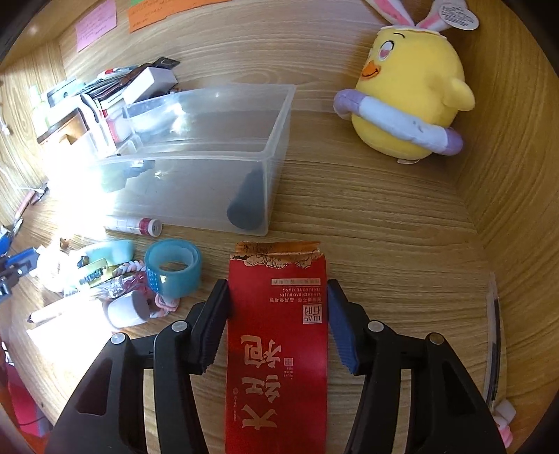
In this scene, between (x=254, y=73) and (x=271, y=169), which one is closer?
(x=271, y=169)

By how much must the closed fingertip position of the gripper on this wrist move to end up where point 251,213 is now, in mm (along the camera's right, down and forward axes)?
(-17, -49, 15)

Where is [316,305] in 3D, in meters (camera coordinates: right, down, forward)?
(0.021, 0.037, 0.102)

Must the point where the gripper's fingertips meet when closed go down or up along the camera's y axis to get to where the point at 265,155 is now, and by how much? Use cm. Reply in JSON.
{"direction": "up", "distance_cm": 7.5}

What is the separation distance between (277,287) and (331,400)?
74mm

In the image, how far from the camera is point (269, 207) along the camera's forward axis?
14.7cm

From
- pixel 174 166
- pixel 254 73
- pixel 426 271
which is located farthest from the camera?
pixel 254 73

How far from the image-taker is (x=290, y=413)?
0.246 feet

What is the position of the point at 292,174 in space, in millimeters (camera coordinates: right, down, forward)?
(17, -57, 210)

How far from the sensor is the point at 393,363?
5.3 centimetres

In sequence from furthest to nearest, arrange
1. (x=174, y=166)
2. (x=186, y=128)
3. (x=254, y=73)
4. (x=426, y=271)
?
(x=254, y=73) > (x=186, y=128) > (x=426, y=271) > (x=174, y=166)

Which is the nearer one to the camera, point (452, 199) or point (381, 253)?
point (381, 253)

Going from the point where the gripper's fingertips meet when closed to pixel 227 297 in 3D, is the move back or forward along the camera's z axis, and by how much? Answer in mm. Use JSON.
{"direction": "back", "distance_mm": 23}

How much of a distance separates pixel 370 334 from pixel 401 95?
19.9 cm

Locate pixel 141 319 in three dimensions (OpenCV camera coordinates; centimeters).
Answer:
(-8.0, 5.2, 10.4)

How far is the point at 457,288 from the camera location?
4.82 inches

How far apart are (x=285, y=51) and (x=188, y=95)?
165 millimetres

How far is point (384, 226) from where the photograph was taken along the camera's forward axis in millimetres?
165

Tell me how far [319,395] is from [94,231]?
0.823 feet

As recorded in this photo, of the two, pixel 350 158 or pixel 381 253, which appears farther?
pixel 350 158

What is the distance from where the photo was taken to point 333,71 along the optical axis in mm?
256

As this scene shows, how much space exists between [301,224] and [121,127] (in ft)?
1.18

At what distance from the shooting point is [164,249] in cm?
12.9

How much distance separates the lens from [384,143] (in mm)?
193

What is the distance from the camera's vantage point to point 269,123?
9.26 inches

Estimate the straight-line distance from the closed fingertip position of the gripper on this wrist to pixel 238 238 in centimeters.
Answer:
5.4

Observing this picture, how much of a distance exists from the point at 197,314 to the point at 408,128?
0.20 m
